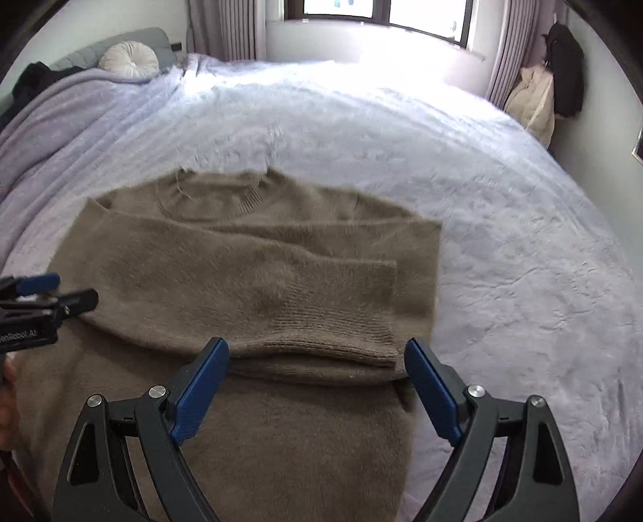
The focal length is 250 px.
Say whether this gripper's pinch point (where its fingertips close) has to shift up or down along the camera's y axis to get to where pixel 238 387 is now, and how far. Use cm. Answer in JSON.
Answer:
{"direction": "down", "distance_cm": 3.3}

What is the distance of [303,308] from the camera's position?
0.533 feet

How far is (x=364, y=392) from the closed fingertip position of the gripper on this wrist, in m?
0.043

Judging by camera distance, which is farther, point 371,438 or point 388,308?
point 388,308

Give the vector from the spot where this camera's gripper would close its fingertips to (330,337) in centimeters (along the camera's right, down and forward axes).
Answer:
(0.8, 0.1, 1.2)

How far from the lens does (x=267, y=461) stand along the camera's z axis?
105 millimetres

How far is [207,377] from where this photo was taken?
0.084 metres

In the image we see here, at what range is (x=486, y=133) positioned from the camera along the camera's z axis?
1.465 ft

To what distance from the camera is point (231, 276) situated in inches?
7.23

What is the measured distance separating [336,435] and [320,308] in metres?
0.082

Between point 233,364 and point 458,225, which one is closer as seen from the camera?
point 233,364

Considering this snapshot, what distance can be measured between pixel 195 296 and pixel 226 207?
0.353 ft

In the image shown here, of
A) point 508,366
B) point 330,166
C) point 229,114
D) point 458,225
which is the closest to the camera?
point 508,366

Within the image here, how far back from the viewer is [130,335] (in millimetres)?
141

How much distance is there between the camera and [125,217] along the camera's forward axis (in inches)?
8.88

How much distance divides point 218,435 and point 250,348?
5.8 cm

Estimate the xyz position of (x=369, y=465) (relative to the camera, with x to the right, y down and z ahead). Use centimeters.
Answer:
(3.0, 10.6, 10.3)

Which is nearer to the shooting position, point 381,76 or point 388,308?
point 388,308

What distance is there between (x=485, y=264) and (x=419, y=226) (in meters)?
0.077

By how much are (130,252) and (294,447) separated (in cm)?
22.8

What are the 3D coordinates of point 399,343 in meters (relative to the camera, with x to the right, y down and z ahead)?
(0.054, 0.044, 0.147)

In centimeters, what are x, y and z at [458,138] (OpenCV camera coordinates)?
(27.8, -26.4, 36.9)

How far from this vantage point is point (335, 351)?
5.22 inches

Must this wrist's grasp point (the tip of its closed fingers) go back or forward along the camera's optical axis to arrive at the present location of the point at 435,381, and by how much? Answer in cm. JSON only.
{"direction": "back", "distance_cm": 5.3}

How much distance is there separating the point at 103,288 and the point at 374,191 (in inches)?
11.71

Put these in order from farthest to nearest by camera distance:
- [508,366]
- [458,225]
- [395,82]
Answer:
[395,82] > [458,225] > [508,366]

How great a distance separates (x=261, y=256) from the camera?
19.6 centimetres
